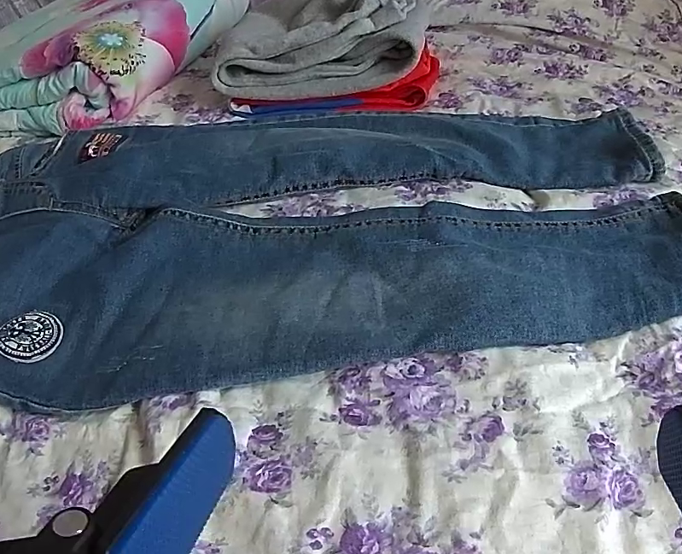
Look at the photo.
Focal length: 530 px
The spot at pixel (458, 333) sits 26.5cm from the camera.
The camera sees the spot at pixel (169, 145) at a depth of 42.3cm.
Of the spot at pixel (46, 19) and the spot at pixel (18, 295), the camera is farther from the spot at pixel (46, 19).
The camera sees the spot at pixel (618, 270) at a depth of 30.5cm.
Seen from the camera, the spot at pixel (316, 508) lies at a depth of 20.7cm.
